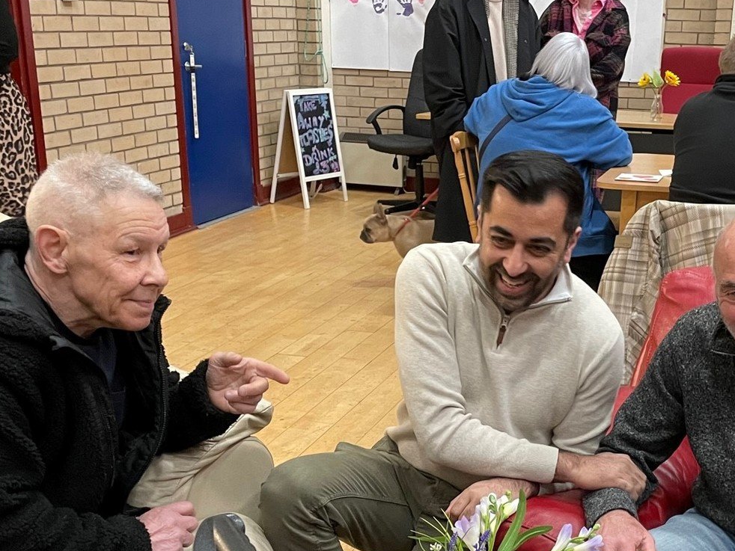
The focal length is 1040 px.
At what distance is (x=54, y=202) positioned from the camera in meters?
1.77

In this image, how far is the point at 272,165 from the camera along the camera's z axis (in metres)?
7.80

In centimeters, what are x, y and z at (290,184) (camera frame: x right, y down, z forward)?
(-56, -67, 806)

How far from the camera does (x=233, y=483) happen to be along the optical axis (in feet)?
7.15

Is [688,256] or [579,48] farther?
[579,48]

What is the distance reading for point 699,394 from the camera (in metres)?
1.90

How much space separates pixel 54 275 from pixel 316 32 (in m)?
6.54

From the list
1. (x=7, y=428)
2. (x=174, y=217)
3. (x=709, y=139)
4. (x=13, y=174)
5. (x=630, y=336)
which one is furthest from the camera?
(x=174, y=217)

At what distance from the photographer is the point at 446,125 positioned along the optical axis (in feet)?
15.3

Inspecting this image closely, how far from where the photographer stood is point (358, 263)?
5.97 m

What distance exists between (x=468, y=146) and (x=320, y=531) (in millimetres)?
2281

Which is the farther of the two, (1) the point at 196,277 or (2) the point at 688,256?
(1) the point at 196,277

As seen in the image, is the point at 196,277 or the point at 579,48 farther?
the point at 196,277

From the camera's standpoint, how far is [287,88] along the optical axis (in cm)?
794

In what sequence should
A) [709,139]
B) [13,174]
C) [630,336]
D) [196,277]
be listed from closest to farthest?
[630,336]
[709,139]
[13,174]
[196,277]

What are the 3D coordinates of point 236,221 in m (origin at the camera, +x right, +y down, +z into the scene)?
(-0.85, -0.35, 7.14)

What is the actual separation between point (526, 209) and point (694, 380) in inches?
18.0

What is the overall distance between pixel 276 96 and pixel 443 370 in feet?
19.6

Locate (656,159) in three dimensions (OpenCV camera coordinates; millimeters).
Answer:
(1283, -516, 4578)

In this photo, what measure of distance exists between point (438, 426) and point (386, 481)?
0.22 meters

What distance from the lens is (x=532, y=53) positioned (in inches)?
188

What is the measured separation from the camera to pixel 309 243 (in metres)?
6.50

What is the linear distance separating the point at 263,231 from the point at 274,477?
474 centimetres
